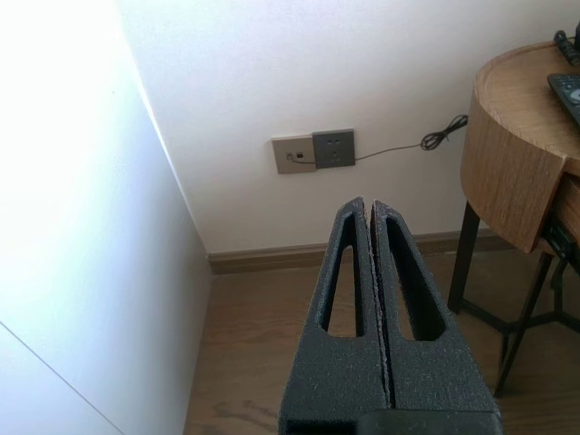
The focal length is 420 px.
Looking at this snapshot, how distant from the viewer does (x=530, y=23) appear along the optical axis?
0.743 metres

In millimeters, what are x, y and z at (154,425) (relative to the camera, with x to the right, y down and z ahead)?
(-254, 393, 801)

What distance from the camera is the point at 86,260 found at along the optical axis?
64.4 cm

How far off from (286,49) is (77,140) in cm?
41.3

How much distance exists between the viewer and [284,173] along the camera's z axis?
1031 mm

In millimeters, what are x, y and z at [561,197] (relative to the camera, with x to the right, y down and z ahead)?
(332, -25, 473)

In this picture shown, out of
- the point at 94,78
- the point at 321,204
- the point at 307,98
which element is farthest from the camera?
the point at 321,204

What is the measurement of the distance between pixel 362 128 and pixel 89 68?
0.537 metres

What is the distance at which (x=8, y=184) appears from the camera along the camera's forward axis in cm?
50.6

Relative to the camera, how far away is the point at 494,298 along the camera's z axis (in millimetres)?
1033

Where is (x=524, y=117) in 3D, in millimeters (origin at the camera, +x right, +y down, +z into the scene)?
(304, -131, 508)

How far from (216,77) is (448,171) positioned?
58.3cm

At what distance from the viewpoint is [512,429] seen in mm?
804

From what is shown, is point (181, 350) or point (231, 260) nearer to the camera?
point (181, 350)

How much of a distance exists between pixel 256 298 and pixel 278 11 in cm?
73.3

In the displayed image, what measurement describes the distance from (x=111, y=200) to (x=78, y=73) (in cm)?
20.4

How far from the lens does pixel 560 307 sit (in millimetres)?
891

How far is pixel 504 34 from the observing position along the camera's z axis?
2.498 feet

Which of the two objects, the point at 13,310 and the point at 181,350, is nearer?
the point at 13,310

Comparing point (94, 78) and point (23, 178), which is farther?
point (94, 78)

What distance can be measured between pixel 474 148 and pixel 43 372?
0.638 m

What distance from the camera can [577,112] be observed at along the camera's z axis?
47.8 cm

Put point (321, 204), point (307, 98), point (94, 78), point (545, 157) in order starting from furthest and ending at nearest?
point (321, 204), point (307, 98), point (94, 78), point (545, 157)
